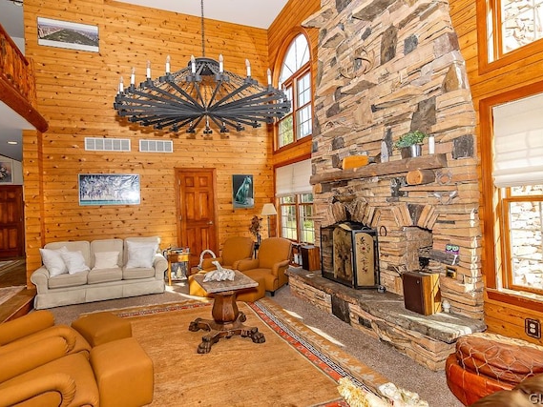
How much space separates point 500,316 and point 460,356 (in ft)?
2.76

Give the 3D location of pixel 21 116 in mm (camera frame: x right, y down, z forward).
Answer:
(-3835, -1331, 4797)

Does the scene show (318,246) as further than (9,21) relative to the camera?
No

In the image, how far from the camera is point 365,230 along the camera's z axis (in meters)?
4.11

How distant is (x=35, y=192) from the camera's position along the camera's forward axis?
569 cm

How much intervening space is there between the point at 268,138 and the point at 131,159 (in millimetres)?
3197

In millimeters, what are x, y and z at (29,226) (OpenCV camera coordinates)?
(-4350, 412, 5616)

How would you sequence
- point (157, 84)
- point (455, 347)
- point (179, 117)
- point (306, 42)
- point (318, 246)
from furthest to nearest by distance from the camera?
point (306, 42)
point (318, 246)
point (179, 117)
point (157, 84)
point (455, 347)

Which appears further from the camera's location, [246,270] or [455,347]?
[246,270]

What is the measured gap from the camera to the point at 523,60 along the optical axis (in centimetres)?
272

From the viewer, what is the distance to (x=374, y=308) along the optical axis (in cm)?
348

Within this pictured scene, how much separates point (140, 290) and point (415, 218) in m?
4.44

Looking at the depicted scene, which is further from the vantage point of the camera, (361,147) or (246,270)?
(246,270)

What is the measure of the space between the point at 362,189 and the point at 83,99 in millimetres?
5713

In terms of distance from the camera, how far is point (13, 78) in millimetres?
4524

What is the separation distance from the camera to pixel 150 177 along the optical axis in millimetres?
6798

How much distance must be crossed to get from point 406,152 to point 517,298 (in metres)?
1.64

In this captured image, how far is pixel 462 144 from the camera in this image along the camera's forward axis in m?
3.08

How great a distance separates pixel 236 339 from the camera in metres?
3.63

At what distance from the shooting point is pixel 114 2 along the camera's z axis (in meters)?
6.61

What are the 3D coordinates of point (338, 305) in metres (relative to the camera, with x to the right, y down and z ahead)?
(0.84, 1.30, 4.14)

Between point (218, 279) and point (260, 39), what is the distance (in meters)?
6.42

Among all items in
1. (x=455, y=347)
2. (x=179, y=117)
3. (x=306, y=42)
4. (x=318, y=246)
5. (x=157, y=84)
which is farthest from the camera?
(x=306, y=42)
